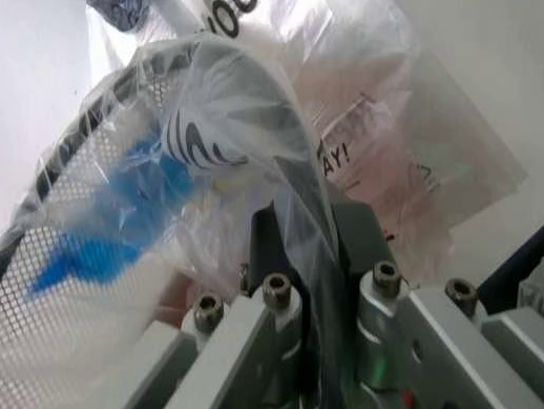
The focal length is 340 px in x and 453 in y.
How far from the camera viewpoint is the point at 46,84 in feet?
1.281

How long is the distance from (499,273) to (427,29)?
0.246 m

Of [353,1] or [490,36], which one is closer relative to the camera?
[353,1]

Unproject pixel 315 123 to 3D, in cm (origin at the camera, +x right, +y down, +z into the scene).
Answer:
(4.0, -5.6, 31.1)

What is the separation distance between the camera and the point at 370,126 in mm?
284

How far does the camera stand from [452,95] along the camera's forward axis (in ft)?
0.803

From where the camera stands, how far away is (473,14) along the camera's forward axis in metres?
0.336

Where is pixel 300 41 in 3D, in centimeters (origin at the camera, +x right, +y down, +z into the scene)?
(2.4, -10.1, 28.0)

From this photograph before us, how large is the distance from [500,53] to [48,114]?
1.662 feet

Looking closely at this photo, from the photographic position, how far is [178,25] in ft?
1.071

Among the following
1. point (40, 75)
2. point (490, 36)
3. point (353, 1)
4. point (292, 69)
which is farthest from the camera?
point (40, 75)

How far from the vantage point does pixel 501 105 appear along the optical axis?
36.1cm

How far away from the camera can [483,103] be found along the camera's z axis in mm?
362

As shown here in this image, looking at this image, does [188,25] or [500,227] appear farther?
[500,227]

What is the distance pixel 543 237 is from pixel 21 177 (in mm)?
646

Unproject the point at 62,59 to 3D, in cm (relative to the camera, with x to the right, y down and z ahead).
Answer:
(-23.9, -12.4, 37.9)

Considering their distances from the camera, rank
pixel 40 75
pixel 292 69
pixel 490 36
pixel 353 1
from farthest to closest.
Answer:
1. pixel 40 75
2. pixel 490 36
3. pixel 292 69
4. pixel 353 1

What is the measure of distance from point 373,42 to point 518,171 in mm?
130

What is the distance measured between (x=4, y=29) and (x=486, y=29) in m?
0.520

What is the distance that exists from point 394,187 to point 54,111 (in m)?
0.389

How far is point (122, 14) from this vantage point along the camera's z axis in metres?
0.328

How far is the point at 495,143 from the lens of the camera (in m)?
0.252

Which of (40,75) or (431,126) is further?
(40,75)
